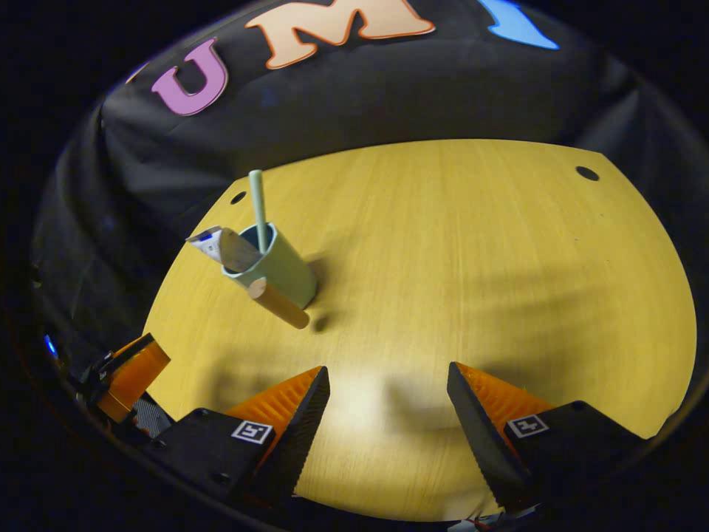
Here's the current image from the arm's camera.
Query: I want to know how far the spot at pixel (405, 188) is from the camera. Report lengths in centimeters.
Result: about 41.0cm
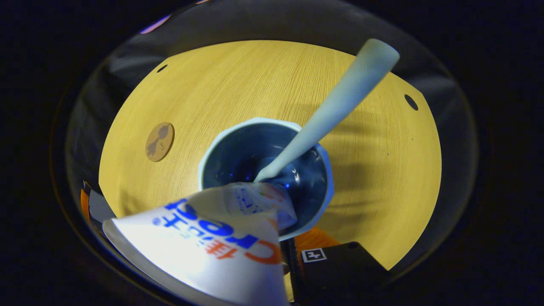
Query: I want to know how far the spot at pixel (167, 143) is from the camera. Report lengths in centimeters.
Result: about 19.1cm
